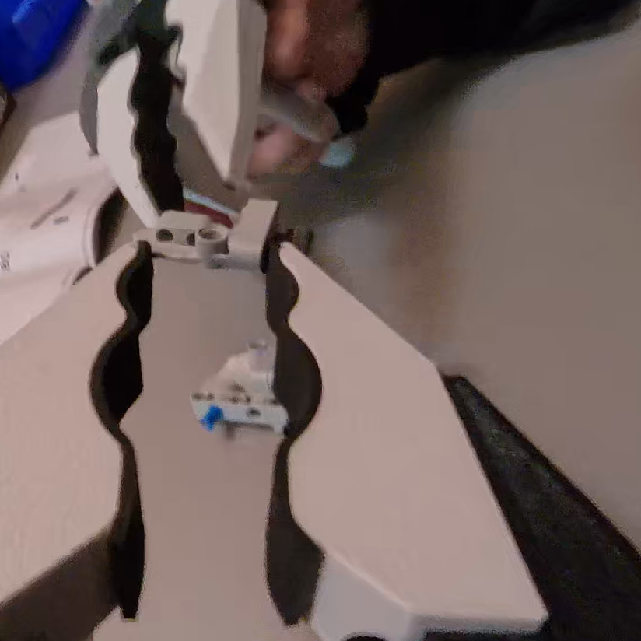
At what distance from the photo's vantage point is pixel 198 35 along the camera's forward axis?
17.8cm

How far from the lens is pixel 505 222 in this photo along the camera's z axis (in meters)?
0.26

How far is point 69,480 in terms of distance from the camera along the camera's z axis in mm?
73

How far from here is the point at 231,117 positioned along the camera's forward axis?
159 millimetres

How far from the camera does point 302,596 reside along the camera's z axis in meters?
0.07

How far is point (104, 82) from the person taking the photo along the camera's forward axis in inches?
8.89

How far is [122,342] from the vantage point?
98 millimetres

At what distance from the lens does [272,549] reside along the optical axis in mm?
79

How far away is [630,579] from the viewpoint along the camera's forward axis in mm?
75
